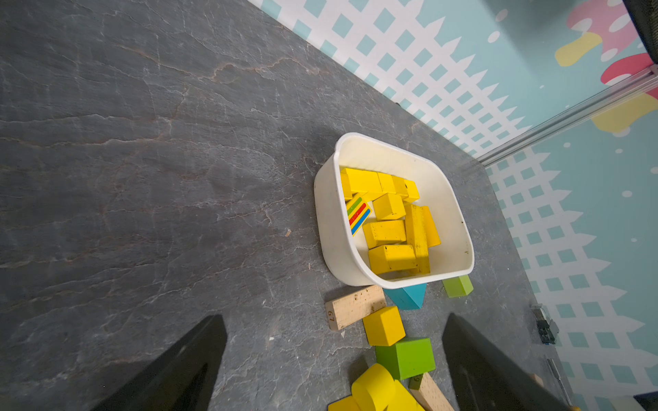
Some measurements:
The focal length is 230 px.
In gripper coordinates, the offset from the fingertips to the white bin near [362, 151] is thirty-nine millimetres right, six millimetres up and two hundred twenty-five millimetres forward.
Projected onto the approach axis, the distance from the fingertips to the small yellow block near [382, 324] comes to ninety-two millimetres.
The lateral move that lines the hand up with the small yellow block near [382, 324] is fifty-one millimetres right.
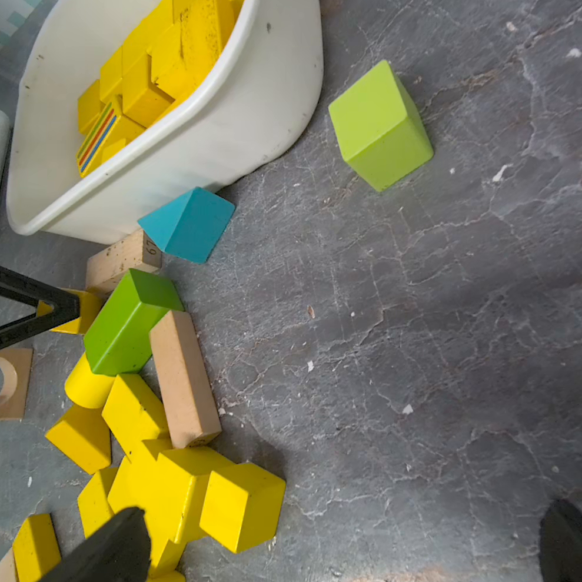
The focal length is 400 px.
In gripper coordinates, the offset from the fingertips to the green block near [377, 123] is fourteen millimetres right, eighty millimetres up and one hundred eight millimetres forward.
